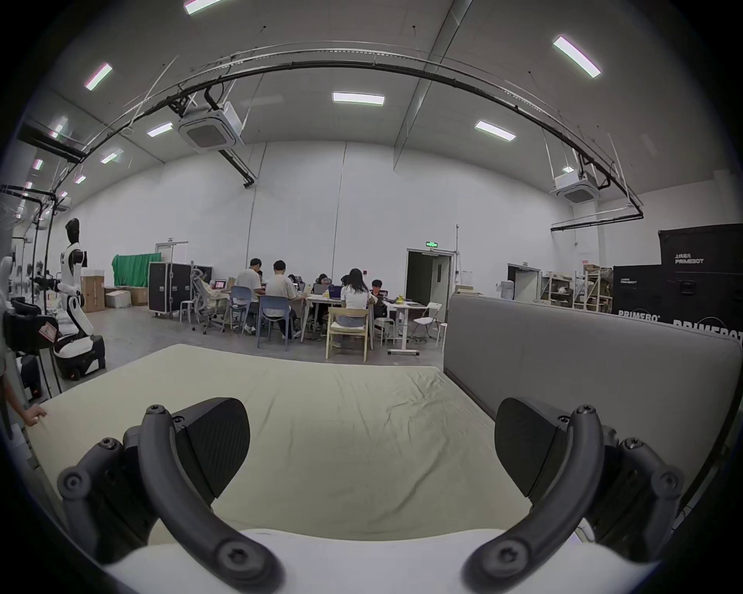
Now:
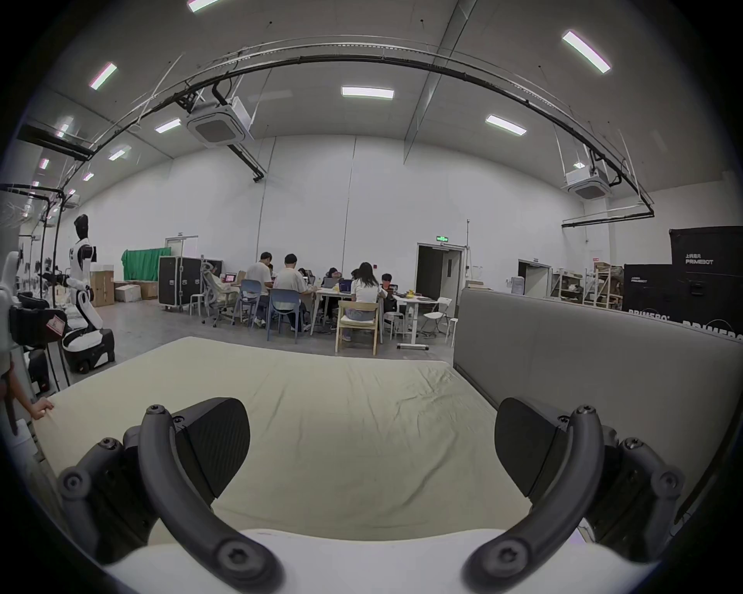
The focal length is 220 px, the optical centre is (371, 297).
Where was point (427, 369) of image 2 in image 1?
[417, 375]
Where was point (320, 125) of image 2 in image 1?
[311, 131]
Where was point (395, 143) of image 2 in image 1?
[385, 149]
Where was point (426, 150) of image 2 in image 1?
[416, 156]
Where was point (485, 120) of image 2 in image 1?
[475, 126]
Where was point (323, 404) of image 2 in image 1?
[313, 411]
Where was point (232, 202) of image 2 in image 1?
[223, 208]
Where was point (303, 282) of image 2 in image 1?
[293, 288]
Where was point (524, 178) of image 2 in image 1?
[513, 183]
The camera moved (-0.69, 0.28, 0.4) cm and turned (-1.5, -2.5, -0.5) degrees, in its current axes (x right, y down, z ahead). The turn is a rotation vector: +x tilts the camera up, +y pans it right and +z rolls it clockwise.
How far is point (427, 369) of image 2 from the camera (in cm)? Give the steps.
Same point in image 1: (417, 375)
Lens distortion: small
Without the rotation = (417, 375) rotated by (1.5, 2.5, 0.5) degrees = (426, 370)
Shift in x = 426 − 427 = -1 px, too small to triangulate
Depth ≈ 128.1 cm
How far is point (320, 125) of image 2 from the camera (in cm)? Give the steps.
Same point in image 1: (311, 131)
Lens distortion: too large to triangulate
Depth ≈ 513.9 cm
